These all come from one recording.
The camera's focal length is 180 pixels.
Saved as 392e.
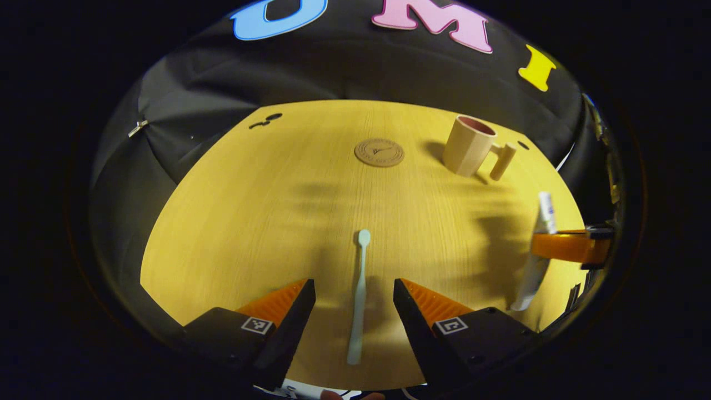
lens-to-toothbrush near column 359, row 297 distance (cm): 16
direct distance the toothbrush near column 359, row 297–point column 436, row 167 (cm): 28
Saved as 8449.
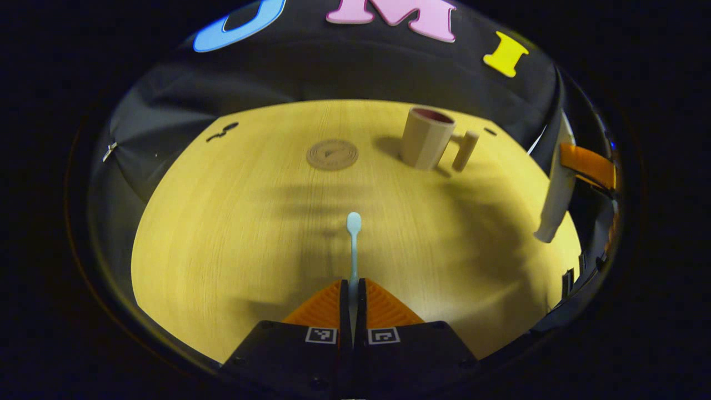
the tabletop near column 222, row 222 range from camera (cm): 21
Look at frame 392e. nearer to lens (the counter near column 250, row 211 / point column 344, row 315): point column 344, row 315
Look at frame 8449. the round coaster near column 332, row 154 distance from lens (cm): 31
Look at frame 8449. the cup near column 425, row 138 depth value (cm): 24
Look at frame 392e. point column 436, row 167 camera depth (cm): 31
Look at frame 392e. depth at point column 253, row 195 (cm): 25
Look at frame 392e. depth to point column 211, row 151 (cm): 35
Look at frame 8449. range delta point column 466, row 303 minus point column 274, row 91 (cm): -28
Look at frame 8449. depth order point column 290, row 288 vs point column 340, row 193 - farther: point column 340, row 193
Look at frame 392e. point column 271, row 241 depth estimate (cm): 20
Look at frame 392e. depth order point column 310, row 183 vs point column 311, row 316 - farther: point column 310, row 183
